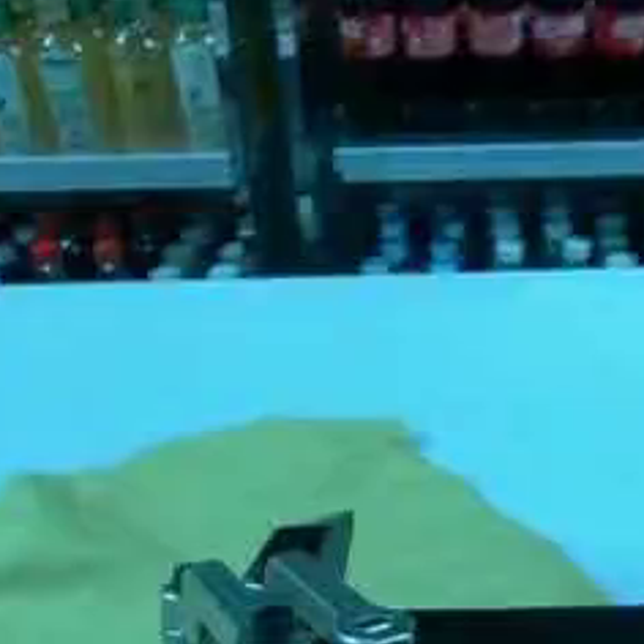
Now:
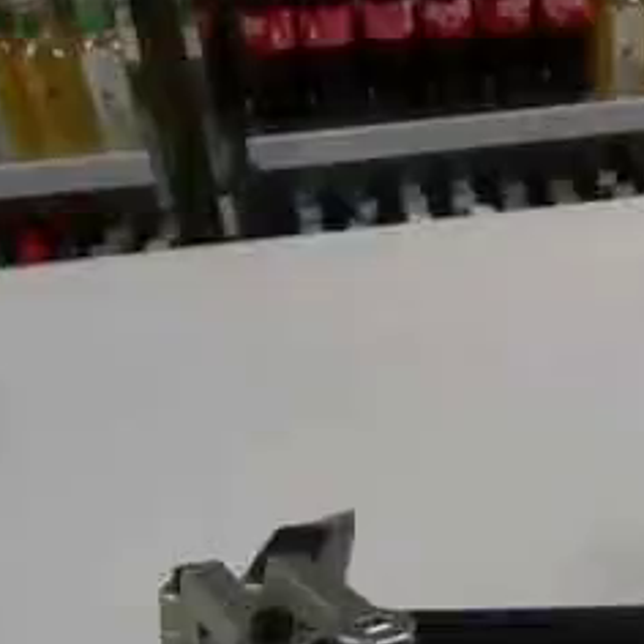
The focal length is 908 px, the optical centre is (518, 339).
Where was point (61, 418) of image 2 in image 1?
[74, 488]
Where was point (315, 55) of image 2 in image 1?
[414, 65]
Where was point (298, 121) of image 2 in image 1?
[390, 133]
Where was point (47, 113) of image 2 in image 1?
[133, 106]
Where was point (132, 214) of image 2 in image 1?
[209, 215]
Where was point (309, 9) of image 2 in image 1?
[412, 16]
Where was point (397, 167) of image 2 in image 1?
[489, 189]
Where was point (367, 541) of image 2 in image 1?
out of view
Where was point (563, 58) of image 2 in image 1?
out of view
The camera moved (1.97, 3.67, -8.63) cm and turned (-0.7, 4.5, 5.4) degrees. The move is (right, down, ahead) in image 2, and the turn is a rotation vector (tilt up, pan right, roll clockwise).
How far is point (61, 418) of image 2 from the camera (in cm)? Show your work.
Match in image 1: (74, 488)
Lens distortion: small
Corrected for the turn = (74, 488) rotated by (0.7, -4.5, -5.4) degrees = (0, 529)
Parallax in y = 529 − 418 = 111 px
Pixels from centre = 529 − 339 = 190 px
Depth = (focal length × move down − pixels from centre × move ahead) / parallax = (908 × 3.67 − 190 × (-8.63)) / 111 = (3332.36 − (-1639.7)) / 111 = 4972.06 / 111 = 44.8 cm
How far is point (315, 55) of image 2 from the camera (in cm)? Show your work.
Match in image 1: (414, 65)
Lens distortion: small
Corrected for the turn = (414, 65) rotated by (0.7, -4.5, -5.4) degrees = (314, 64)
Parallax in y = 64 − 55 = 9 px, too small to triangulate
Estimated depth ≈ 109.3 cm
